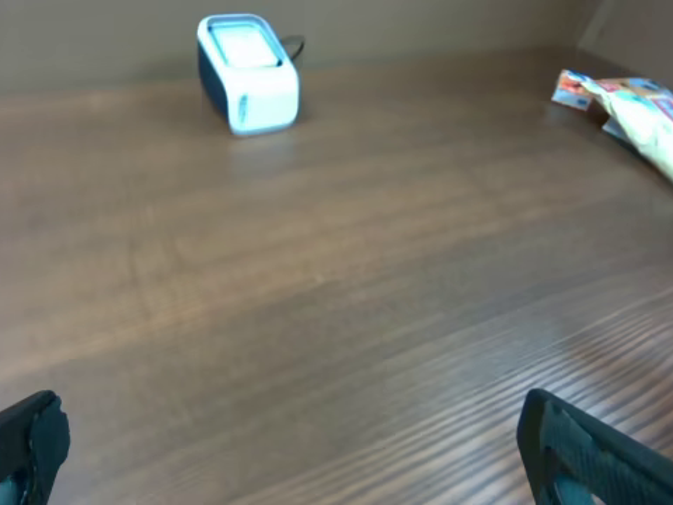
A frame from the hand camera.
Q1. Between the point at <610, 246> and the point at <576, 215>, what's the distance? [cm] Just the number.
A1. 4.8

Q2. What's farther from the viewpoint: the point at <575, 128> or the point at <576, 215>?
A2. point at <575, 128>

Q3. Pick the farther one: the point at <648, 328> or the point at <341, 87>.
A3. point at <341, 87>

